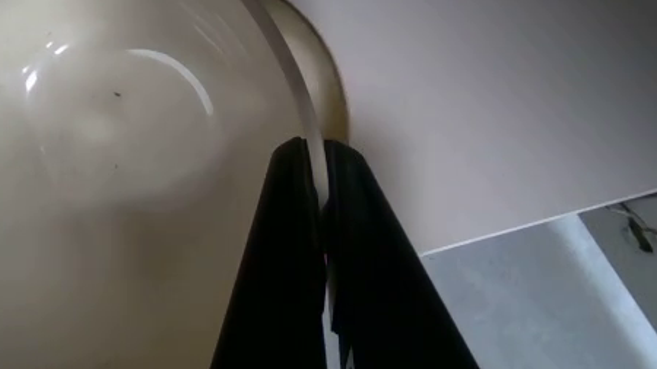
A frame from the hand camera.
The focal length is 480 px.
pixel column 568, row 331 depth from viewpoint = 531 mm
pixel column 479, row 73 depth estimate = 183 mm
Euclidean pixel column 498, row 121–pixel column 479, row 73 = 20 mm
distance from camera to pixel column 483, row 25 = 184 mm
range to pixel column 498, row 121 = 180 mm
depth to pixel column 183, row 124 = 171 mm
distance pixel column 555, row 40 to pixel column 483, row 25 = 25 mm
